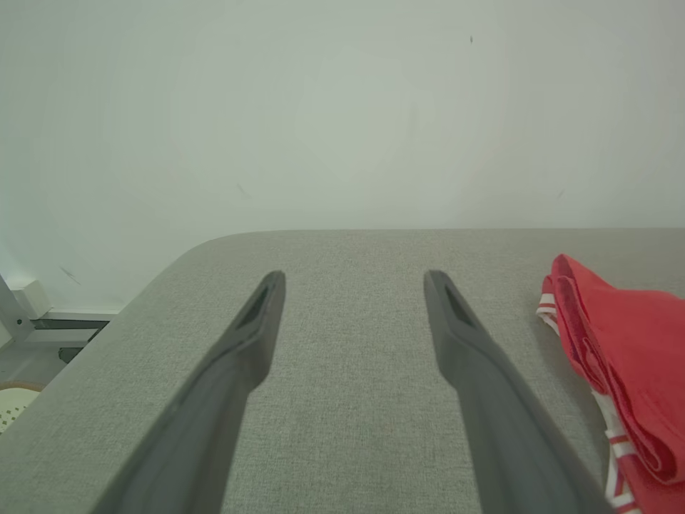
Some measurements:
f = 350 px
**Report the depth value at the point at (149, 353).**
32.0 centimetres

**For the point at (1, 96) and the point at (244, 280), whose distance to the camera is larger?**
the point at (1, 96)

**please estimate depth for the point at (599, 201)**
62.4 centimetres

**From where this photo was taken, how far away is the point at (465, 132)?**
59.8 centimetres

